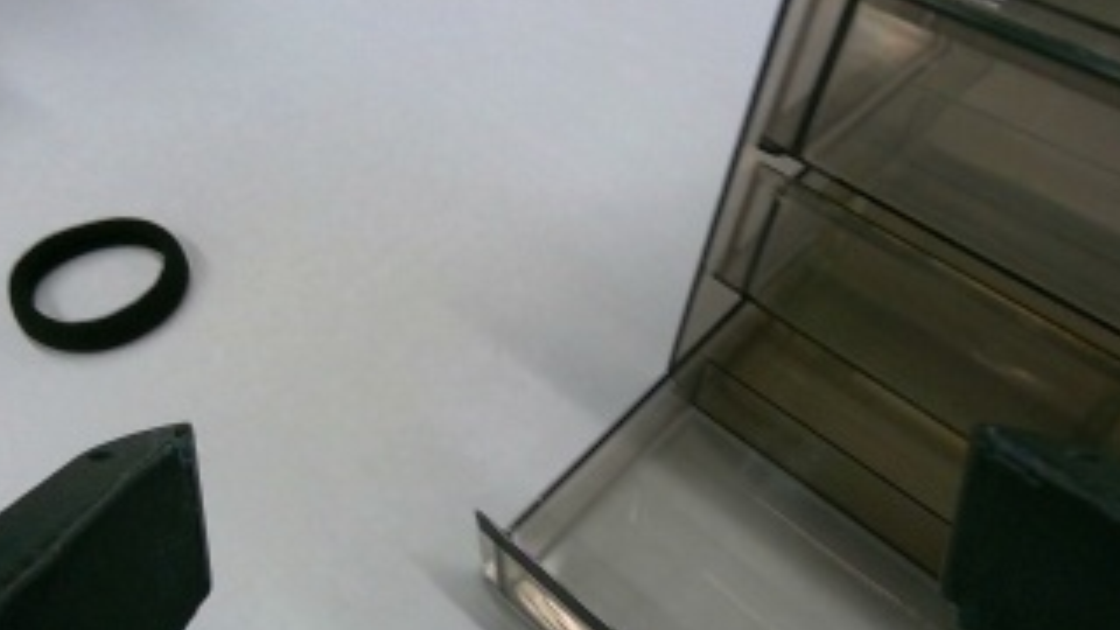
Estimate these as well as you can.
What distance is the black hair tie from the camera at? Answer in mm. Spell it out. two hundred two millimetres
